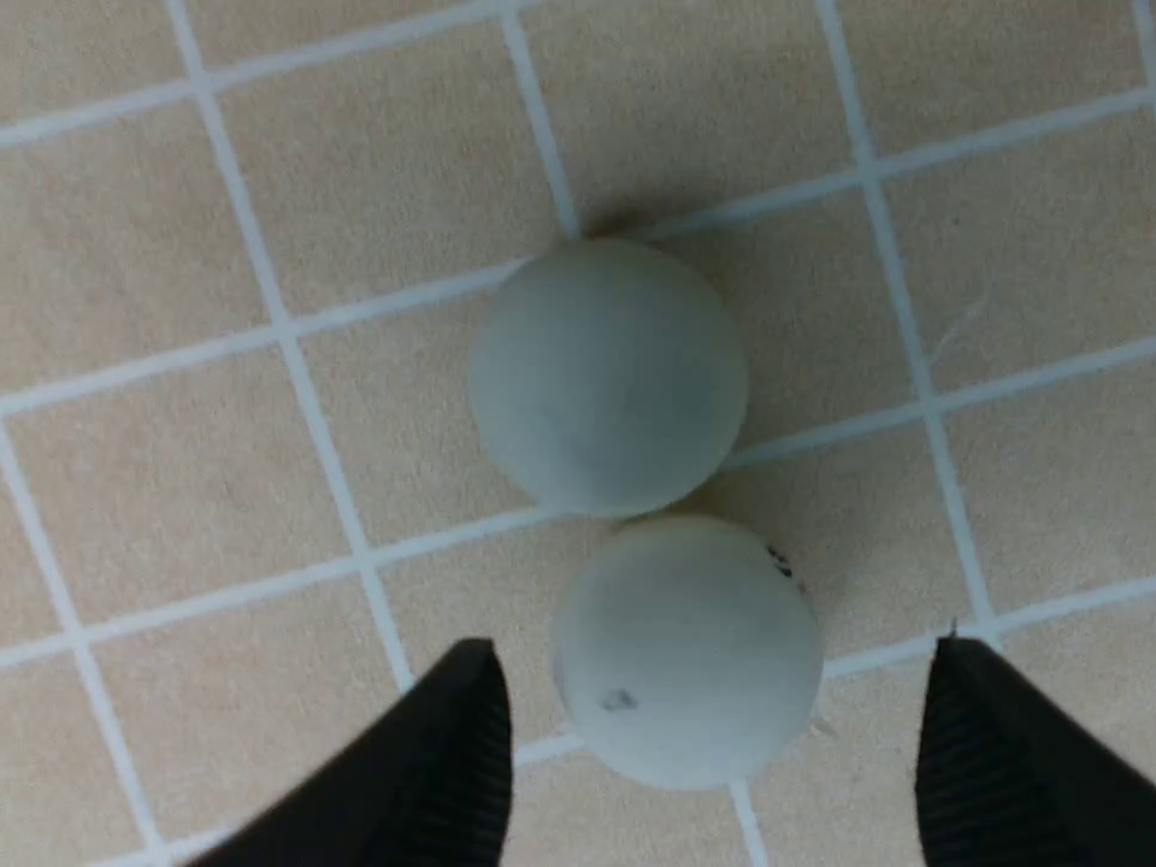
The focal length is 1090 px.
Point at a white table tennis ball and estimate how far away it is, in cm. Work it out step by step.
Position in the image: (608, 377)
Edge pixels: (467, 378), (747, 378)
Apparent span = 747 − 467 = 280 px
True span ≈ 3.7 cm
Distance from the camera = focal length × true span ÷ apparent span = 1090 × 3.7 ÷ 280 = 14.4 cm
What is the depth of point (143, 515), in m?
0.17
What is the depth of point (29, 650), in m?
0.17
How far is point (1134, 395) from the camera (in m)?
0.18
